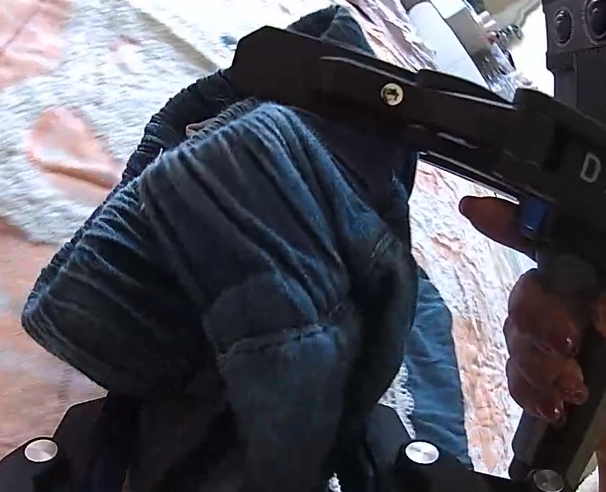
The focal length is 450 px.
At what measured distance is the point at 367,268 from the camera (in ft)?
0.317

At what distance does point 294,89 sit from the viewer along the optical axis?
0.337 feet

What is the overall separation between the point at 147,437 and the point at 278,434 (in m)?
0.040

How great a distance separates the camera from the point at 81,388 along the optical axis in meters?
0.133

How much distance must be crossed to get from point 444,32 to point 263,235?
2342 millimetres

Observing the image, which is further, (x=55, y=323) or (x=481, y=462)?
(x=481, y=462)

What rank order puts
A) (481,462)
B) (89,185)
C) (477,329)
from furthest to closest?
1. (477,329)
2. (481,462)
3. (89,185)

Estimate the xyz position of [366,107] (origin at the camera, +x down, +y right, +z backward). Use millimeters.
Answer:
(-32, 15, -98)

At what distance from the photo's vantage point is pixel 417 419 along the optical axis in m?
0.260

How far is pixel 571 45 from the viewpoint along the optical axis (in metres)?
0.146

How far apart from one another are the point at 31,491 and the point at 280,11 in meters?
0.517

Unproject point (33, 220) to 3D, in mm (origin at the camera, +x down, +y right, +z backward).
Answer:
(-11, -102, -147)

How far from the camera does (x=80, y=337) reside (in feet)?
0.288

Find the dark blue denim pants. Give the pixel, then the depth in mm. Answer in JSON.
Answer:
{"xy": [246, 262], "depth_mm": 86}

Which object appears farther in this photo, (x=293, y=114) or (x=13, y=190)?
(x=13, y=190)

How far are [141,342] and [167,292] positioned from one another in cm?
1.3

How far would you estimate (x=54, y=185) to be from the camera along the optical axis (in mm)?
162

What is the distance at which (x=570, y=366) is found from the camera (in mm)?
133
